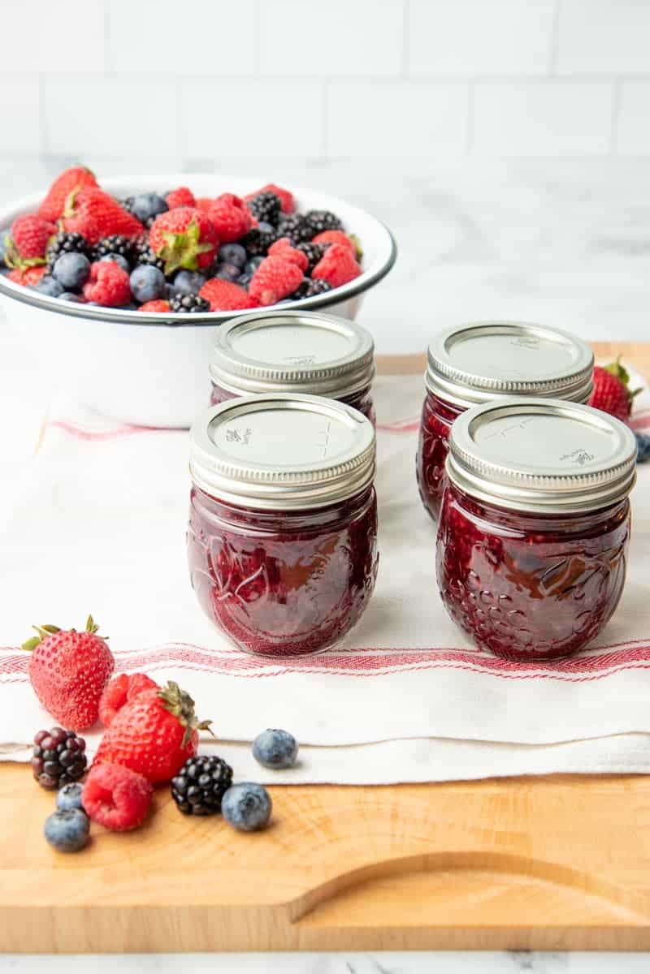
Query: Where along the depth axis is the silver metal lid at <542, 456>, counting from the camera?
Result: Approx. 30.3 inches.
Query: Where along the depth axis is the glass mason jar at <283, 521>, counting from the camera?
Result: Approx. 30.0 inches.
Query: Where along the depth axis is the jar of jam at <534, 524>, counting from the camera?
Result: Approx. 29.8 inches.
